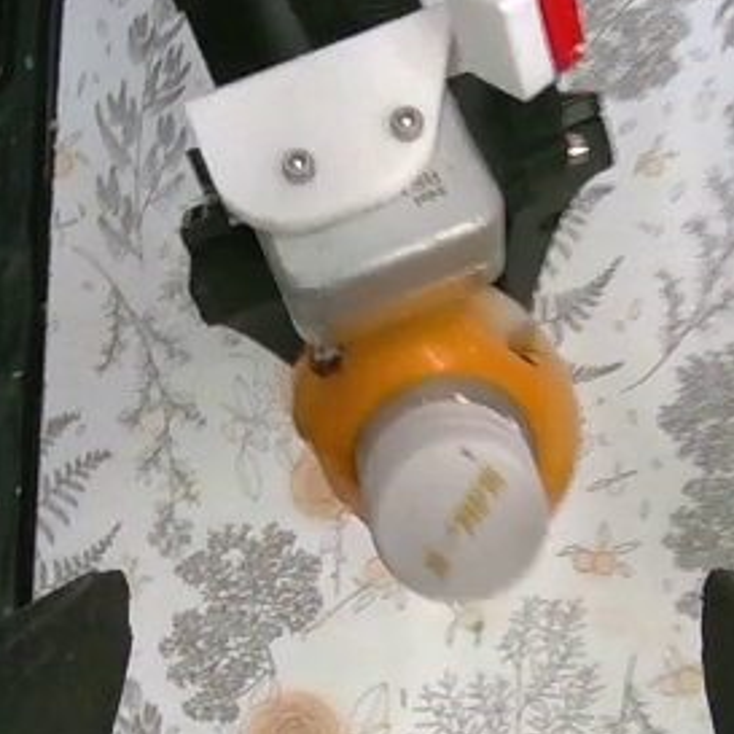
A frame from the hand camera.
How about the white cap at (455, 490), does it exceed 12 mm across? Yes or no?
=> yes
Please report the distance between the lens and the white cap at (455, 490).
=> Approximately 6.7 in.
